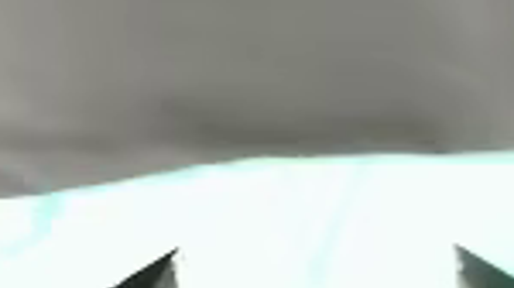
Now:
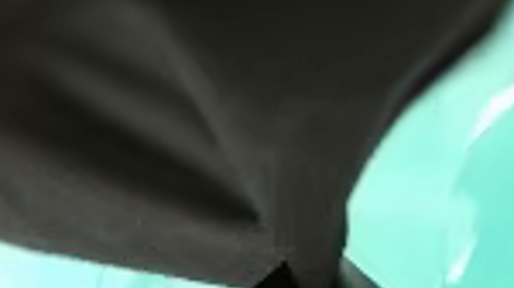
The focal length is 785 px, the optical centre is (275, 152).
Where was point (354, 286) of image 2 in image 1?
on the gripper
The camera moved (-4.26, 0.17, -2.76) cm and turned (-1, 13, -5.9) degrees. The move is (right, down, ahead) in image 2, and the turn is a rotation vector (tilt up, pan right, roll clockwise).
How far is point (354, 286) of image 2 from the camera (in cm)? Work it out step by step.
Same point in image 1: it moves with the camera, so can't triangulate
Depth by eye ≈ 14.5 cm
